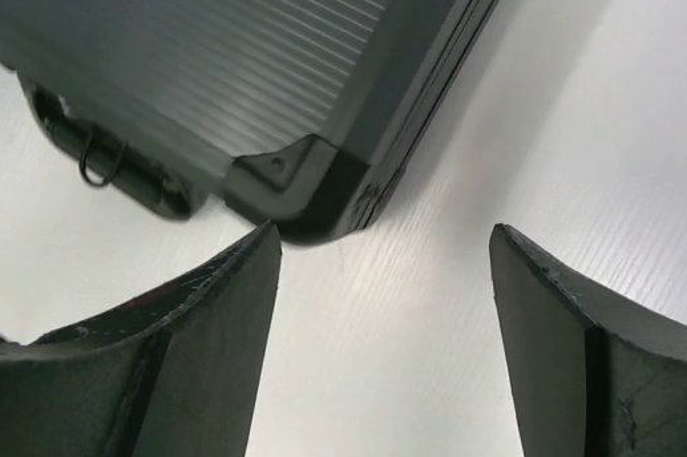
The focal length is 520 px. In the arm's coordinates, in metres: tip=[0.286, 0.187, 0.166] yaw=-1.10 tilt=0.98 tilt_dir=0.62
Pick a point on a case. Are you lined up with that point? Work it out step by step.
Case: pixel (243, 24)
Where the gripper would land, going straight down: (445, 224)
Gap right in the image ≈ -0.074 m
Gap up in the image ≈ 0.086 m
Image right, in the arm's axes = (cos(yaw), sin(yaw)) = (cos(-1.10), sin(-1.10)) = (0.454, -0.891)
Image up, in the arm's axes = (-sin(yaw), cos(yaw)) = (0.891, 0.454)
Move = gap right · image right + gap up · image up = -0.074 · (0.454, -0.891) + 0.086 · (0.891, 0.454) = (0.043, 0.105) m
Goal = tip + move = (0.286, 0.187) + (0.043, 0.105) = (0.329, 0.292) m
Length of the move = √(0.043² + 0.105²) = 0.113 m
Lined up (within 0.02 m)? 0.113 ≥ 0.02, so no
